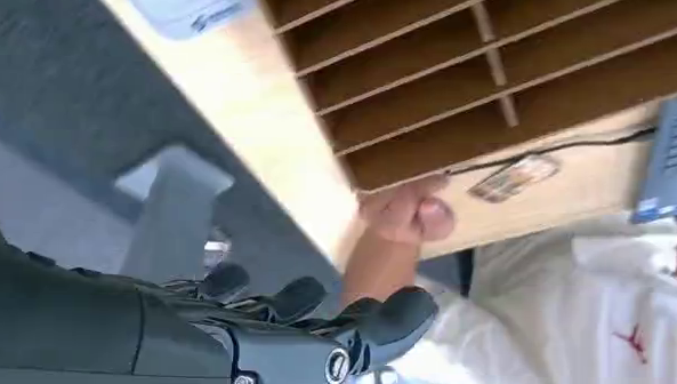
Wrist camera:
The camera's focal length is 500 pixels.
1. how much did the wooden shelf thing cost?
i can't tell its price from a photo.
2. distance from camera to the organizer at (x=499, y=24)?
Estimated at 26 centimetres.
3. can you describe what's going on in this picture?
a black robot hand is in front of a light wood table, where a person in a white top has a hand by the edge of a brown slotted organizer.
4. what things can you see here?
i can see a brown organizer with slots, a black cable, a small patterned packet or card, a light wood table, a black robot hand and a person in a white top.
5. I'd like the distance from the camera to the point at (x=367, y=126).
Around 30 centimetres.
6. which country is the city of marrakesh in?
marrakesh is in morocco.
